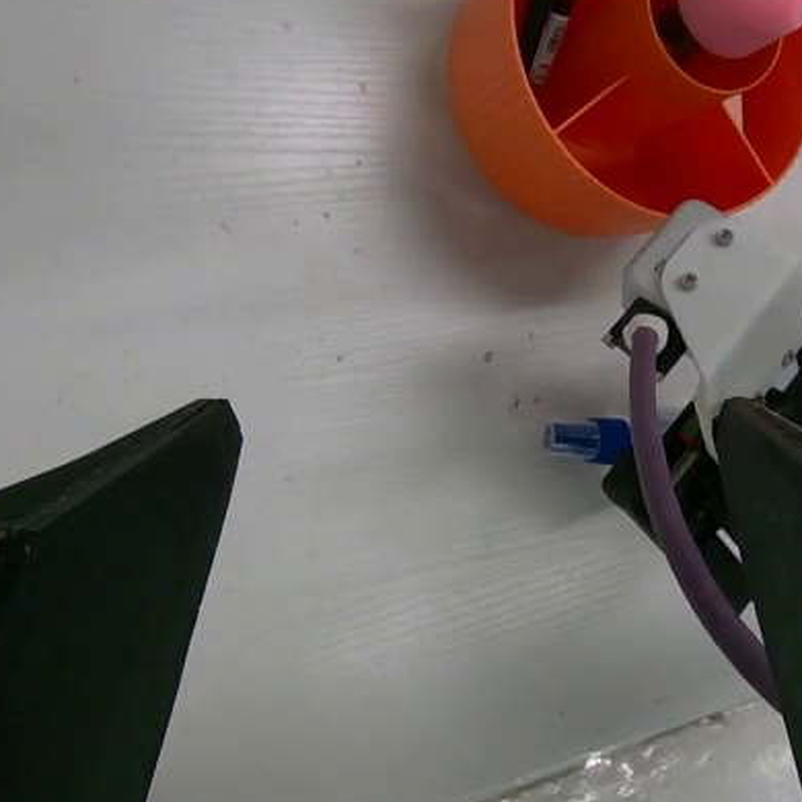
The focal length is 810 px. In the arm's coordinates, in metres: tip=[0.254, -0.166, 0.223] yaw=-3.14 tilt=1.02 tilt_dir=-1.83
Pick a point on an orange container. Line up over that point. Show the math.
Orange container: at (632, 132)
Where the gripper would land: (299, 403)
Error right in the image: about 0.125 m
Error up in the image: about 0.113 m
Image right, in the arm's axes = (cos(yaw), sin(yaw)) = (cos(-3.14), sin(-3.14)) = (-1.000, -0.002)
Image up, in the arm's axes = (-sin(yaw), cos(yaw)) = (0.002, -1.000)
Move = error right * image right + error up * image up = 0.125 * (-1.000, -0.002) + 0.113 * (0.002, -1.000) = (-0.125, -0.113) m
Goal = tip + move = (0.254, -0.166) + (-0.125, -0.113) = (0.129, -0.279) m
Length of the move = sqrt((-0.125)^2 + (-0.113)^2) = 0.169 m
Lined up before the move (within 0.02 m)? 0.169 >= 0.02, so no
